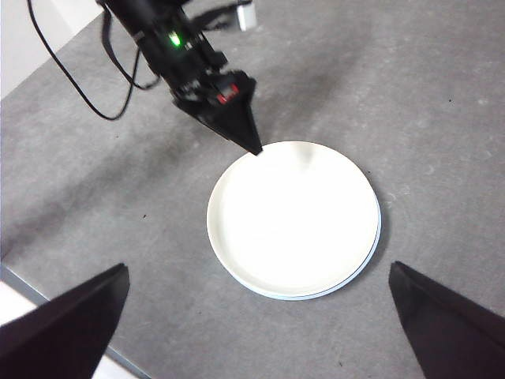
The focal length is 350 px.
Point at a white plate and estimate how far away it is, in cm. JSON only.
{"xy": [293, 212], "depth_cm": 45.1}
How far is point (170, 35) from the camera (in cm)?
31.8
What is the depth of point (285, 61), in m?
0.622
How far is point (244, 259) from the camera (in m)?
0.423
